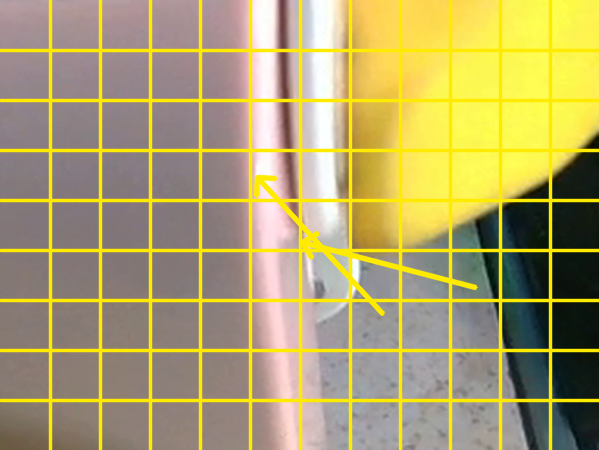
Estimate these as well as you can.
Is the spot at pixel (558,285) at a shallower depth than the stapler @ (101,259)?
no

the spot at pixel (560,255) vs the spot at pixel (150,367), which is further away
The spot at pixel (560,255), it's more distant.

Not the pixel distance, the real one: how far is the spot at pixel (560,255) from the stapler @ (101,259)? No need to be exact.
They're about 38 centimeters apart.

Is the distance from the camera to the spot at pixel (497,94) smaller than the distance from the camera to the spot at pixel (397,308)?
yes

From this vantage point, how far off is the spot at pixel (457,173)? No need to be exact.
Estimated at 6 centimeters.

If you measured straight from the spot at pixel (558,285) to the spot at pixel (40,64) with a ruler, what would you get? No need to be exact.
38 centimeters

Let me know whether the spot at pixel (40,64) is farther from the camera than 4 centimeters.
yes

